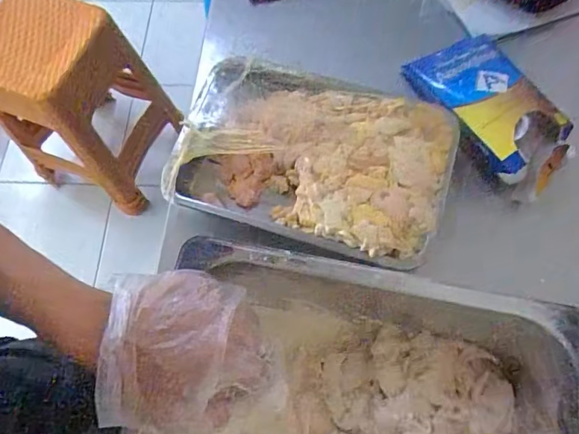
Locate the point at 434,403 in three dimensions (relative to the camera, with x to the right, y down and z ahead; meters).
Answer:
(0.133, 0.170, 0.416)

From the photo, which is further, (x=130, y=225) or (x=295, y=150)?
(x=130, y=225)

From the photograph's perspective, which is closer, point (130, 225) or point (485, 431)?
point (485, 431)

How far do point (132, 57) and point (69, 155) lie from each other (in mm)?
324

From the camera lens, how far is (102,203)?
1.42 m

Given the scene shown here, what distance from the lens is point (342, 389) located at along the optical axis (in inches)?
17.36

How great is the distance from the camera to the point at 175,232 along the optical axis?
0.52m

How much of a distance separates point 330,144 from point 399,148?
79mm

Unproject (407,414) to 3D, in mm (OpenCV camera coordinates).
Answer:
(110, 184, 423)

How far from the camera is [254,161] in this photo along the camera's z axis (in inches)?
21.16

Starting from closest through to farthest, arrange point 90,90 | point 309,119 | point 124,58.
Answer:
point 309,119 → point 124,58 → point 90,90

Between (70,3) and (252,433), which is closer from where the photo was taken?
(252,433)

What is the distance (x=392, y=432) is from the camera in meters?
0.42

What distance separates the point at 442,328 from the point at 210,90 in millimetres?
369

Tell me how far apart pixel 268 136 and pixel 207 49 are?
852 millimetres

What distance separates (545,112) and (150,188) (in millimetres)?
1131

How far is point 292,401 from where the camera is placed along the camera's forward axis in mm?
446

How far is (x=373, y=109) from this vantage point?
532mm

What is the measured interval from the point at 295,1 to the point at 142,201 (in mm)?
900

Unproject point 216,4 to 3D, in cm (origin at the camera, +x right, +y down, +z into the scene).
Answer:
(-15.6, -45.0, 96.3)

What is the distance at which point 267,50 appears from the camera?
92.6 centimetres

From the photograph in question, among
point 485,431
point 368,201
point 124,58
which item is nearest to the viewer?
point 485,431

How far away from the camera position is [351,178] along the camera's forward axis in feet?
1.65
